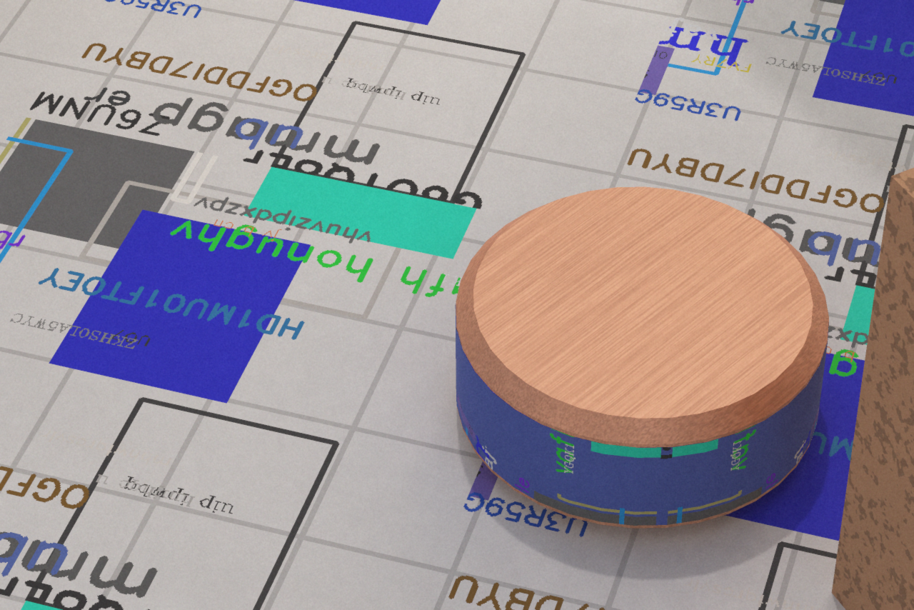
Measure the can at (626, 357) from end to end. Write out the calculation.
Actual size ~ 8.3 cm
Edges: (455, 357), (825, 357)
Size in the image = 825 - 455 = 370 px
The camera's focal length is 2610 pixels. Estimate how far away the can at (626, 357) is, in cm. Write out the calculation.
Depth = focal length * actual size / size in the image = 2610 * 8.3 / 370 = 58.5 cm
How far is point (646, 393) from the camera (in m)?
0.569
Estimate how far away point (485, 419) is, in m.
0.586
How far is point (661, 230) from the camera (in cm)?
60.8
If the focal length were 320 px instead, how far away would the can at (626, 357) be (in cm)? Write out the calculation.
Depth = focal length * actual size / size in the image = 320 * 8.3 / 370 = 7.2 cm
